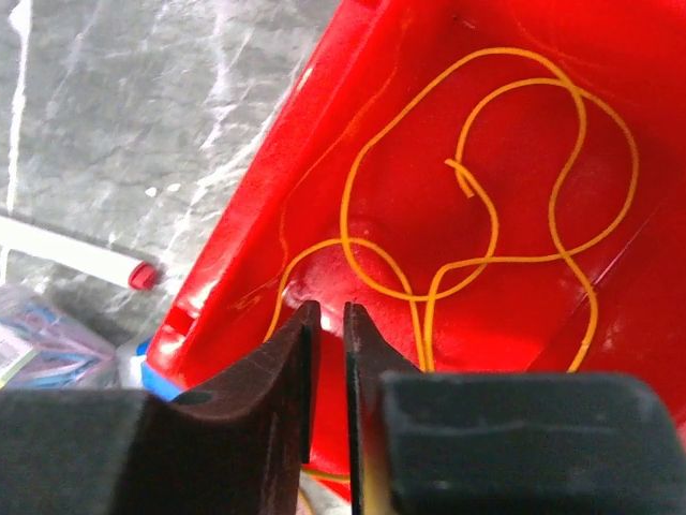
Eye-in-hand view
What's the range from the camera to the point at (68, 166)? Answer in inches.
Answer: 8.1 inches
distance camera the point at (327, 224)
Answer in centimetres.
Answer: 18.1 centimetres
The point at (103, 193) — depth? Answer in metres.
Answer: 0.206 metres
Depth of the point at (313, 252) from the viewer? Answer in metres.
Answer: 0.189 metres
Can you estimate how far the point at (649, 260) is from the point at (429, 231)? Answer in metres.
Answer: 0.074 metres
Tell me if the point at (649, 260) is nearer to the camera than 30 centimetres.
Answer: yes
